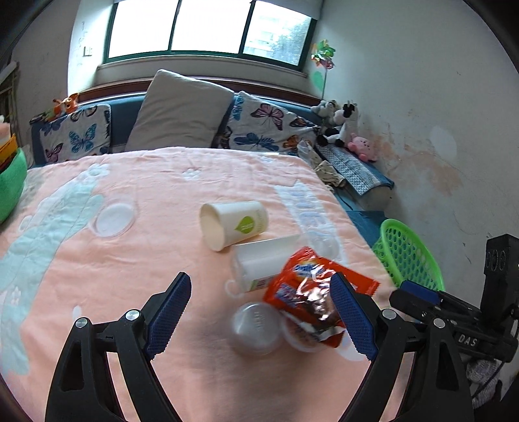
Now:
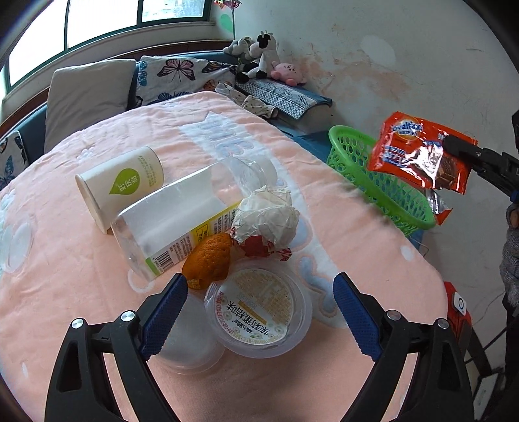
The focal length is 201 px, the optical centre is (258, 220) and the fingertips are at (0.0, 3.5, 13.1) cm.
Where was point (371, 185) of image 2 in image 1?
[397, 274]
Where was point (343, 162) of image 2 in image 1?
[384, 251]
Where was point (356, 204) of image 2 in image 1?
[382, 284]
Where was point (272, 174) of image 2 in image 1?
[336, 250]
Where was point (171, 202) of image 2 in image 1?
[266, 248]
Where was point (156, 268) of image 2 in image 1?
[253, 287]
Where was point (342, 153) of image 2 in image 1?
[385, 244]
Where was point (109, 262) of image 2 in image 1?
[211, 270]
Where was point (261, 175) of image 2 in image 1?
[329, 249]
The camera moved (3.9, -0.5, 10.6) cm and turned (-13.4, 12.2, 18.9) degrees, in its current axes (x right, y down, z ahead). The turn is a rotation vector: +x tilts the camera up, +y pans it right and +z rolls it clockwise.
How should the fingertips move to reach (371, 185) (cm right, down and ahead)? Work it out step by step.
Match in image 1: (397, 274)
Lens distortion: too large to triangulate
Estimated depth ~ 23.1 cm
Right of the camera ~ 14.9 cm
Down from the camera ~ -4.7 cm
From the fingertips = (right, down, depth) - fingertips = (14.9, -4.7, 23.1) - (0.0, 3.5, 13.1) = (14.9, -8.2, 10.0) cm
Would the fingertips close on that exact spot? no
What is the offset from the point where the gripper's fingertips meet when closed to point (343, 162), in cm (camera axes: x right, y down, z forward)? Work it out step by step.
Match in image 1: (384, 251)
Lens distortion: too large to triangulate
Estimated depth ~ 25.9 cm
Right of the camera ~ 12.0 cm
Down from the camera ~ -8.4 cm
From the fingertips = (right, down, depth) - fingertips = (12.0, -8.4, 25.9) - (0.0, 3.5, 13.1) = (12.0, -11.9, 12.8) cm
Would the fingertips close on that exact spot? no
